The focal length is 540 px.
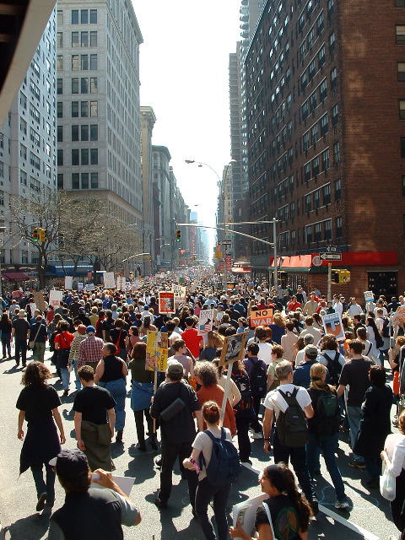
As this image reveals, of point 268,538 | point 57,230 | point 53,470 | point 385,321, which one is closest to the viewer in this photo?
point 268,538

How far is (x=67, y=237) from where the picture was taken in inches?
1955

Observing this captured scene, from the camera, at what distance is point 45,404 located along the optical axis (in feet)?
21.8

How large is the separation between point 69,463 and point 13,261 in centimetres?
5658

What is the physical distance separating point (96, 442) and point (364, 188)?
35230 millimetres

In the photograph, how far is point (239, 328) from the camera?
45.4 feet

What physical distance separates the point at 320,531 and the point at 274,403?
56.6 inches

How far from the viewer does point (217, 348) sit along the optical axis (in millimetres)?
9977

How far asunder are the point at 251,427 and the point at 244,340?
274cm

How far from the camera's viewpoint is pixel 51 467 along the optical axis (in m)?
6.48

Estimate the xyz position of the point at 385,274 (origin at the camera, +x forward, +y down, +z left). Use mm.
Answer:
(38469, 333, -13112)

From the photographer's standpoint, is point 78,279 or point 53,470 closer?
point 53,470

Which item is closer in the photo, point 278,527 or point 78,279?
point 278,527

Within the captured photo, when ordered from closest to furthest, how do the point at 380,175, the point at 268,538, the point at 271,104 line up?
the point at 268,538, the point at 380,175, the point at 271,104

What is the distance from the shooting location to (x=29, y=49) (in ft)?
17.9

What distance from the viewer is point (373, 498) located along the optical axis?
6746 millimetres

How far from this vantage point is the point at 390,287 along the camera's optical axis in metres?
38.4

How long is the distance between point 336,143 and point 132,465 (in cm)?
3709

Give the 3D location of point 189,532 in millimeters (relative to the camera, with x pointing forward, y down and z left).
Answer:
(5934, 2910, 145)

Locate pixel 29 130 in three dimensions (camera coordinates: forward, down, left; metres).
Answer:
(61.75, -16.09, 19.98)

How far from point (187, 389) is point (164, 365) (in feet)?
7.21

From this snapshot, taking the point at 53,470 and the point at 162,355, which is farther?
the point at 162,355

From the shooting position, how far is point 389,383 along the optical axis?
13.3 m
